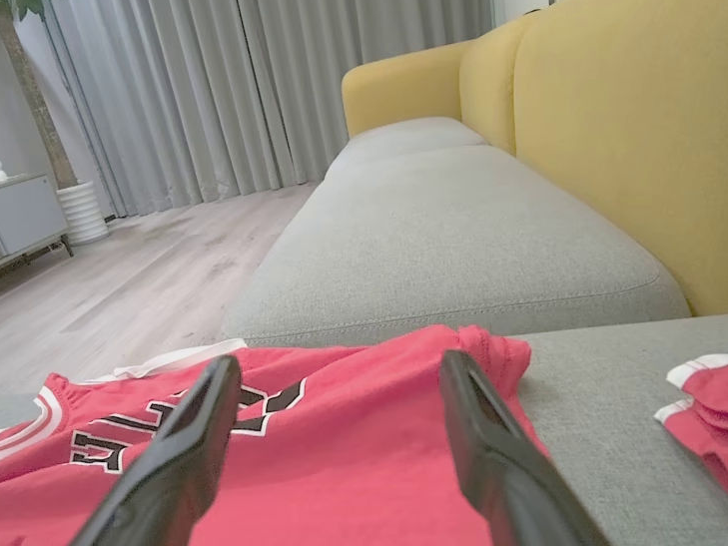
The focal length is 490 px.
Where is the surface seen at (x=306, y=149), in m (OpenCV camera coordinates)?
(-0.415, -0.863, 3.582)

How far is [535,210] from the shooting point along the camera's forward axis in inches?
29.73

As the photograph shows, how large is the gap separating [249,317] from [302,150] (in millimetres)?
3127

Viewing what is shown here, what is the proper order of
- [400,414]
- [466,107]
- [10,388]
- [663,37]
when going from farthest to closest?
[466,107], [10,388], [663,37], [400,414]

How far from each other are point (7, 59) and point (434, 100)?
8.583 feet

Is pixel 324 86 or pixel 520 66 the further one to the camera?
pixel 324 86

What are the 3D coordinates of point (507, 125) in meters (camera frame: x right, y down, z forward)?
(0.420, -0.430, 1.539)

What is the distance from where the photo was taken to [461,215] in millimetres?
769

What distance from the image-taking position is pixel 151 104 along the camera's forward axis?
352.8 centimetres

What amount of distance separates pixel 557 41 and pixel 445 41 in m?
2.513

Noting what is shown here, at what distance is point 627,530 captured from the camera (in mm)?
203

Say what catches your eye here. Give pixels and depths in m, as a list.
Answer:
- curtains (173,62): 3.436 m

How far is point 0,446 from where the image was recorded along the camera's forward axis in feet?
1.009

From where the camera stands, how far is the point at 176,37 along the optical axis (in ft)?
11.122

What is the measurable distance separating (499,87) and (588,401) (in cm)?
144.9

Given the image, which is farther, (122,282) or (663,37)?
(122,282)

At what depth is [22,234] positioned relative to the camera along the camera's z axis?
2447 mm

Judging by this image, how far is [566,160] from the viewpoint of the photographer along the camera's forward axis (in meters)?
1.009
